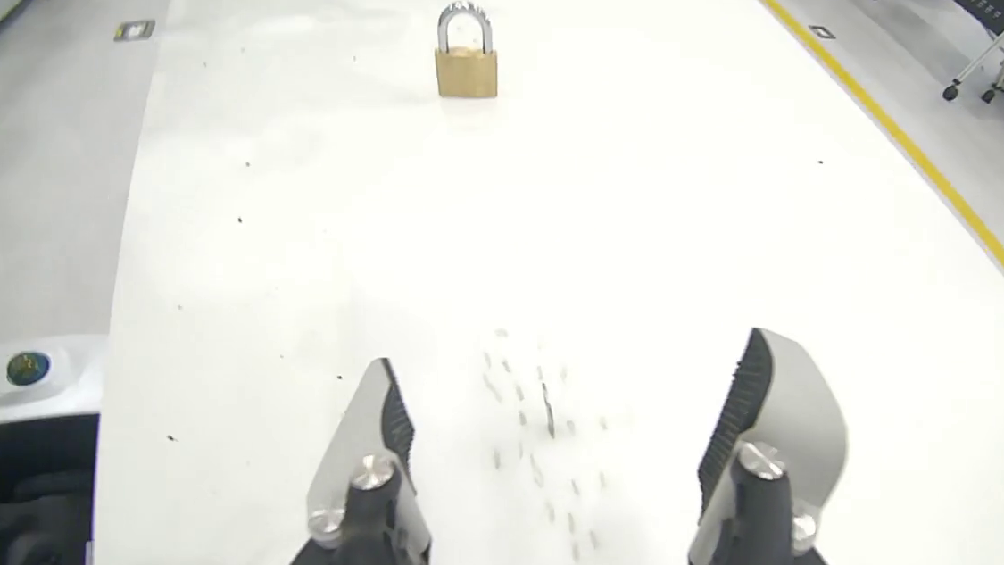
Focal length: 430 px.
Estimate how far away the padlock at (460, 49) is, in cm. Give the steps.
True size ~ 4.3 cm
Edges: (435, 49), (495, 49)
Size in pixels = 495 - 435 = 60 px
Depth = focal length * true size / size in pixels = 430 * 4.3 / 60 = 30.8 cm
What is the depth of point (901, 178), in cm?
35.2
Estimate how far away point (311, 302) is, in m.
0.232
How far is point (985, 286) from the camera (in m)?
0.304
